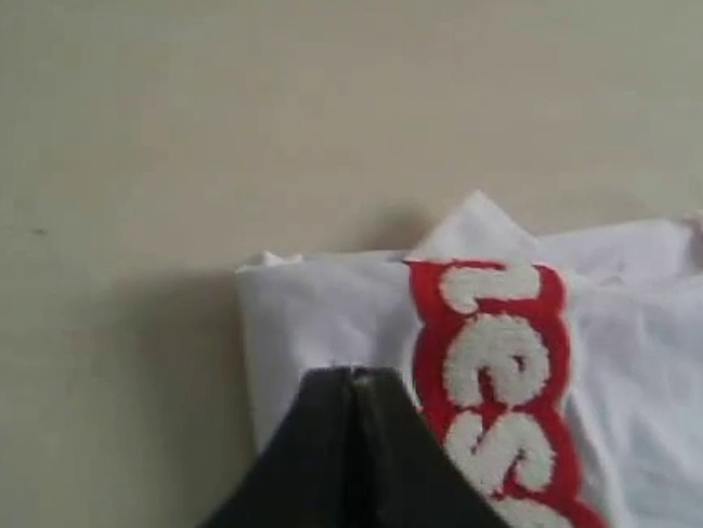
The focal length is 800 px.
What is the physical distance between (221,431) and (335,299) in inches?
2.60

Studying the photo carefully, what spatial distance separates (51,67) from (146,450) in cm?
17.7

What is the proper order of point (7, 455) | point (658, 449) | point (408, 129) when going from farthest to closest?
point (408, 129) > point (658, 449) > point (7, 455)

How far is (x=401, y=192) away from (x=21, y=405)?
0.633 ft

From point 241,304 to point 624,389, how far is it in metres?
0.17

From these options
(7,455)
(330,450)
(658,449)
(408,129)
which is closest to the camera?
(330,450)

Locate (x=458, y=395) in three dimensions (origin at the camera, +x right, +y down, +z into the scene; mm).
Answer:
(41, 50, 310)

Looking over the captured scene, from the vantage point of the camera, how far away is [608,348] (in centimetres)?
33.7

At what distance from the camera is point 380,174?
39.0cm

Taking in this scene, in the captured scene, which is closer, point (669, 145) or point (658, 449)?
point (658, 449)

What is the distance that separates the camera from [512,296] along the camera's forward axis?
0.32 m

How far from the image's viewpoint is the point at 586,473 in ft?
1.05

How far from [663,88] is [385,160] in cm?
20.9

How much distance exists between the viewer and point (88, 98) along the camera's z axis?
35.4 centimetres

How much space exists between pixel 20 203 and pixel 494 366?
199 millimetres

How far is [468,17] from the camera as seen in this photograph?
464 mm

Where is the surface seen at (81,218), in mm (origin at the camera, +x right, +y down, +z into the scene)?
(-111, -19, 328)

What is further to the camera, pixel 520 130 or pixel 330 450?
pixel 520 130

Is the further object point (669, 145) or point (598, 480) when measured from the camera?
point (669, 145)

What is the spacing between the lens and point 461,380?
0.31 metres

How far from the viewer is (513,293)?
317 millimetres

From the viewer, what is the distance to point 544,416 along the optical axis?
12.73 inches

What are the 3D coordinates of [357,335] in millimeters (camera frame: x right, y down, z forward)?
(2, 27, 304)
